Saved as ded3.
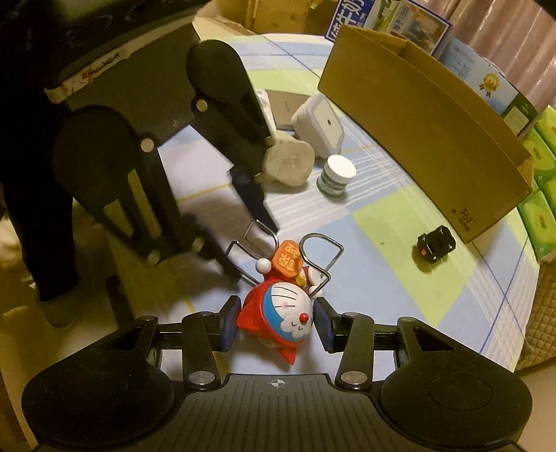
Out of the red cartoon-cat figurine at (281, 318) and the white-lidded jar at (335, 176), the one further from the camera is the white-lidded jar.
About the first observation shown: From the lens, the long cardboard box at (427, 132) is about 10 inches away.
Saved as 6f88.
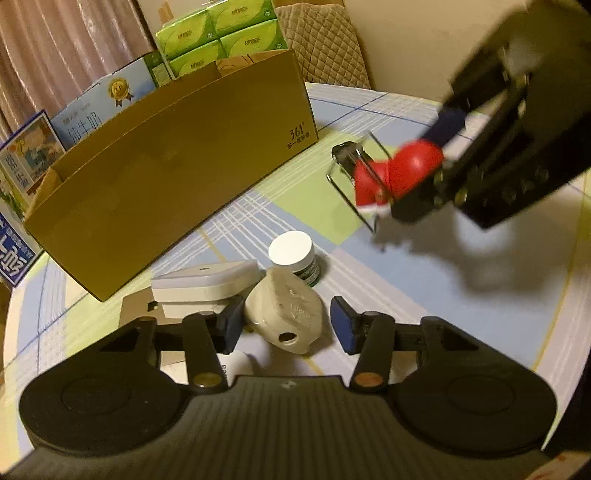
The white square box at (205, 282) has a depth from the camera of 6 inches.
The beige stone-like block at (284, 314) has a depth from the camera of 5 inches.
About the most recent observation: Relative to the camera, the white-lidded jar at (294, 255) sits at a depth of 7 inches.
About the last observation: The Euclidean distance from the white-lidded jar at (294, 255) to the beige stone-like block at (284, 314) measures 2 inches.
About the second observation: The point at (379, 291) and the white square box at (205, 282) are 4 inches apart.
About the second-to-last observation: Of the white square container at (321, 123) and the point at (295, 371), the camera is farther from the white square container at (321, 123).
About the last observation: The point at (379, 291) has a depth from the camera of 7 inches.
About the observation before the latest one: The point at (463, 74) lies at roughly 16 inches from the camera.
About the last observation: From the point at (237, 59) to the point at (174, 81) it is 4 inches.
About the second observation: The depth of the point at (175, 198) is 10 inches.
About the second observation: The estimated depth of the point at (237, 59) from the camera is 14 inches.
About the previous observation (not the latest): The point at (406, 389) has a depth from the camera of 2 inches.
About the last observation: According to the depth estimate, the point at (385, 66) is 32 inches from the camera.
